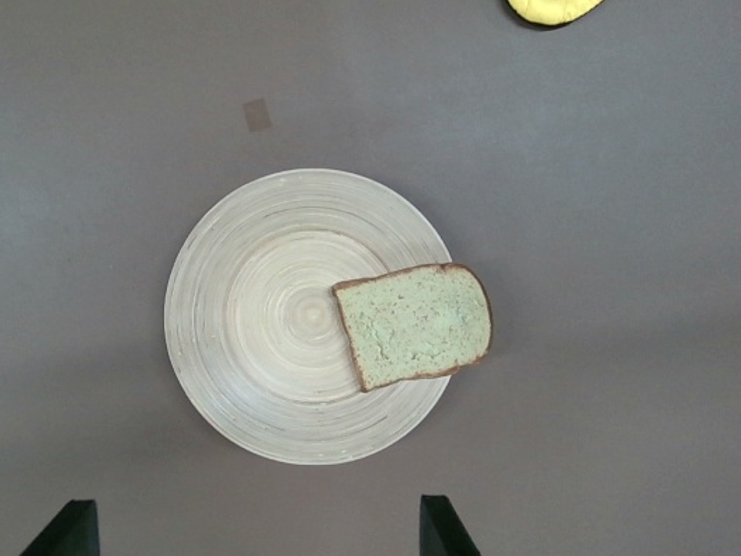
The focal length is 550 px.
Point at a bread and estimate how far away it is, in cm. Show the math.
Position in the image: (418, 323)
Edges: (349, 338), (489, 308)
Size in the image = sqrt((489 - 349)^2 + (338 - 308)^2) = 143 px
True size: about 13.8 cm
Distance = focal length * true size / size in the image = 550 * 13.8 / 143 = 53.1 cm
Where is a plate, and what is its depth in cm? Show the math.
Position in the image: (253, 325)
Edges: (305, 464), (308, 170)
Size in the image = sqrt((308 - 305)^2 + (464 - 170)^2) = 294 px
True size: about 30.0 cm
Distance = focal length * true size / size in the image = 550 * 30.0 / 294 = 56.1 cm
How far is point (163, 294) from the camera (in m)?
0.589
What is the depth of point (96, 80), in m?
0.556
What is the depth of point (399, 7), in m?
0.536
